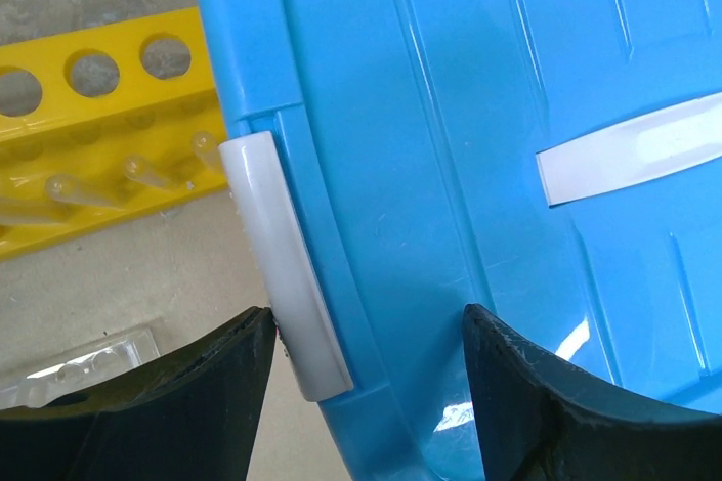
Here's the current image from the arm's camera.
If the white side latch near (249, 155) were pushed a little toward the right edge of the frame, would it get farther from the centre?

no

To move the white side latch farther from the frame's centre, would a right or left pan of the camera help?

right

